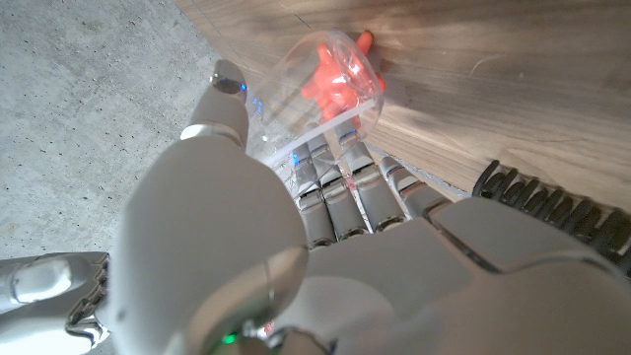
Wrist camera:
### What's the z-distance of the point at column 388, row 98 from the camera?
8.1 inches.

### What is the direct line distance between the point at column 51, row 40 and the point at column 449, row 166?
33.4 inches.

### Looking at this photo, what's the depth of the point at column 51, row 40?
20.2 inches.

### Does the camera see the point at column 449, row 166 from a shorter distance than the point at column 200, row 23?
Yes.

